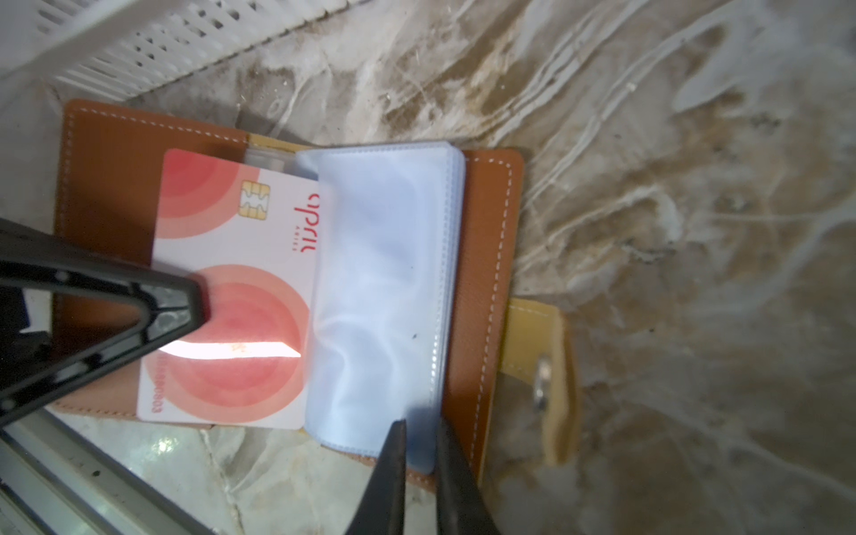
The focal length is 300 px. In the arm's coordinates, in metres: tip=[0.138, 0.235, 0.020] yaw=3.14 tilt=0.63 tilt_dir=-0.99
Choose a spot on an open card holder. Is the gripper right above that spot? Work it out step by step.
Open card holder: at (482, 259)
Spot straight below the gripper: (417, 437)
Error right in the image ≈ 0.020 m
Error up in the image ≈ 0.052 m
Image right, in the arm's axes = (cos(yaw), sin(yaw)) = (cos(3.14), sin(3.14)) = (-1.000, 0.002)
Image up, in the arm's axes = (-sin(yaw), cos(yaw)) = (-0.002, -1.000)
Move = error right × image right + error up × image up = 0.020 × (-1.000, 0.002) + 0.052 × (-0.002, -1.000) = (-0.020, -0.052) m
Target = tip + move = (0.138, 0.235) + (-0.020, -0.052) = (0.118, 0.183) m
Distance to move = √((-0.020)² + (-0.052)²) = 0.056 m
Lined up (within 0.02 m)? 0.056 ≥ 0.02, so no
